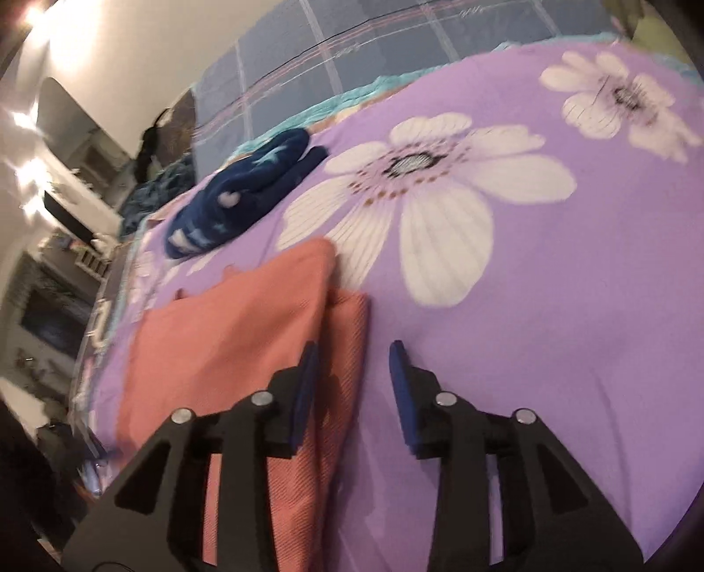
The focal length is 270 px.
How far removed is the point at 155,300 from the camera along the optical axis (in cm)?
41.4

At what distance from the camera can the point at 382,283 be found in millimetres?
142

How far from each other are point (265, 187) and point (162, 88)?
134.2 centimetres

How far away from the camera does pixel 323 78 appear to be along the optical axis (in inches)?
22.70

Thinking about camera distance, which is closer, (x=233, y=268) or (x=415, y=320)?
(x=415, y=320)

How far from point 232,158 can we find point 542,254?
0.787 metres

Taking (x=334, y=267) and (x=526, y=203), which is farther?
(x=334, y=267)

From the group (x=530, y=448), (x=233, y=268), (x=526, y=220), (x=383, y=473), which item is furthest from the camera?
(x=233, y=268)

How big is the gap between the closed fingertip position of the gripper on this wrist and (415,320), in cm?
3.3

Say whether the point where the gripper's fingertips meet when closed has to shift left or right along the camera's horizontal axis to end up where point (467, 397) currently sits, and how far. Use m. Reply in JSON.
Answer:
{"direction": "right", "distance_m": 0.044}

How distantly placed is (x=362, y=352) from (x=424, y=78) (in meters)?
0.427

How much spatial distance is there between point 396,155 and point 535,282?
0.173 metres

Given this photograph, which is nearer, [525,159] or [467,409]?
[467,409]

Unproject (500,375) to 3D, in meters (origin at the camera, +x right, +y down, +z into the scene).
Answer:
(0.058, 0.038, 0.090)

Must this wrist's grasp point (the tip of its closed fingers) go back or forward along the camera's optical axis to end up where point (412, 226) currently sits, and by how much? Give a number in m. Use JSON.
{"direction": "forward", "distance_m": 0.022}

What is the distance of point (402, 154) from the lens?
221 millimetres

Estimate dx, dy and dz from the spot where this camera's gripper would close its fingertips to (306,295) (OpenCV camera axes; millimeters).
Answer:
(-27, -27, 20)

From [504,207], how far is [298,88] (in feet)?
2.387

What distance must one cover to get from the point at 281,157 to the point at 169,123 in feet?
3.595

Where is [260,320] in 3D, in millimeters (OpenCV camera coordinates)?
(-56, 25, 157)

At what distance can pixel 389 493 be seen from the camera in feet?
0.292

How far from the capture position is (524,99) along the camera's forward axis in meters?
0.216

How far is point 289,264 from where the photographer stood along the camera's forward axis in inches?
6.68

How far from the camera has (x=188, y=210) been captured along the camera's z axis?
0.364 m

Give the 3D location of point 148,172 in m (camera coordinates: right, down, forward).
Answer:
(-1.139, -0.592, 1.095)

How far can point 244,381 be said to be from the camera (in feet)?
0.477

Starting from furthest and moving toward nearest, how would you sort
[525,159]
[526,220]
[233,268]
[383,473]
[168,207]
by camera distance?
[168,207] → [233,268] → [525,159] → [526,220] → [383,473]
